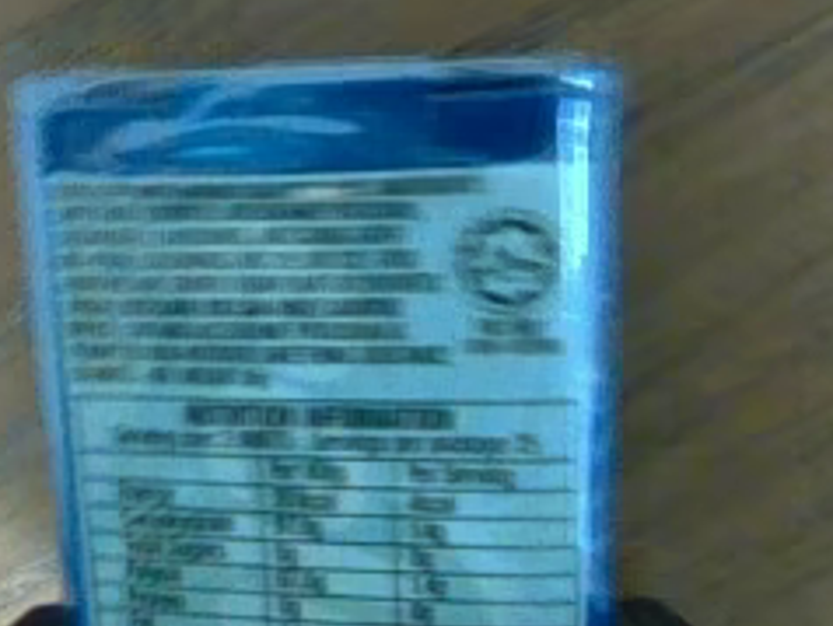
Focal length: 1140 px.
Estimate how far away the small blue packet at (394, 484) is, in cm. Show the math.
Actual size ≈ 3.9 cm
Opposite edges: (57, 484), (607, 484)
Apparent size = 607 - 57 = 550 px
Depth = focal length × actual size / apparent size = 1140 × 3.9 / 550 = 8.1 cm
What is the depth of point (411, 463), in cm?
7.7
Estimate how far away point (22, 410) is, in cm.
10.3
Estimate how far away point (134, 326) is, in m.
0.078
